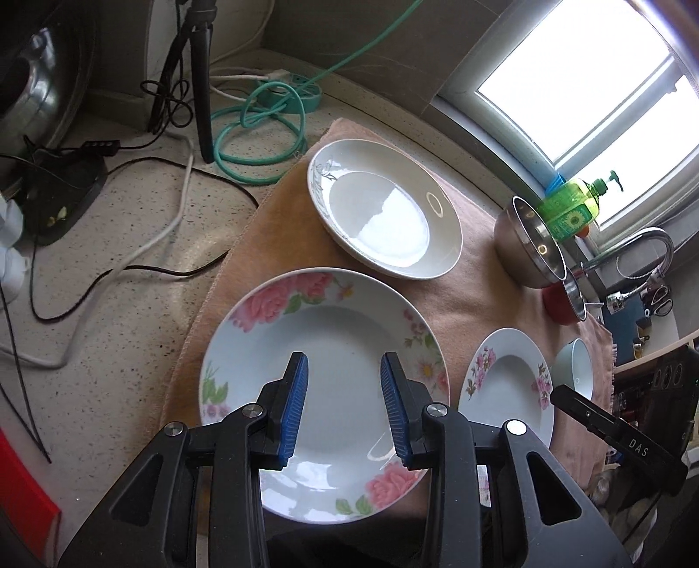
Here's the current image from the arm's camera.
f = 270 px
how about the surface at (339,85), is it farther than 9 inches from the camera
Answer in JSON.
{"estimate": true}

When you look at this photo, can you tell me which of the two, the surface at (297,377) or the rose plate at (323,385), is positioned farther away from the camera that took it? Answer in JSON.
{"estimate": "rose plate at (323,385)"}

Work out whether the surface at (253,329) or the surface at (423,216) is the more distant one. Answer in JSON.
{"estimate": "surface at (423,216)"}

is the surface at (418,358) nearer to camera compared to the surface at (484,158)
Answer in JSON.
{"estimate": true}

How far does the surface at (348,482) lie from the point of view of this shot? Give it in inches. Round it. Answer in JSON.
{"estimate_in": 6}

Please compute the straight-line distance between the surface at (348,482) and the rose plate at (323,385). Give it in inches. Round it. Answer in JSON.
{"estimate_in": 3}

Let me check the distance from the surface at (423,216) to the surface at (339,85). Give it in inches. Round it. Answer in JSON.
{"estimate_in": 13}

